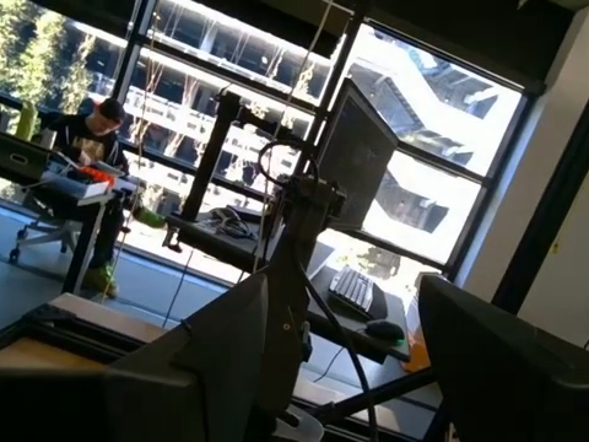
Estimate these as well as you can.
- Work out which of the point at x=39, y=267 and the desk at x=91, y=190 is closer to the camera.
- the desk at x=91, y=190
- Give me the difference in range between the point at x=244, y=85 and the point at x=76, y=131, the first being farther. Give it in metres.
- 0.62 m
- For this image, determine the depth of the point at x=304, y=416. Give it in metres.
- 0.62 m
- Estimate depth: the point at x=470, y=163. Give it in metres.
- 3.58 m
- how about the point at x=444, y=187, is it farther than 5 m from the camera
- no
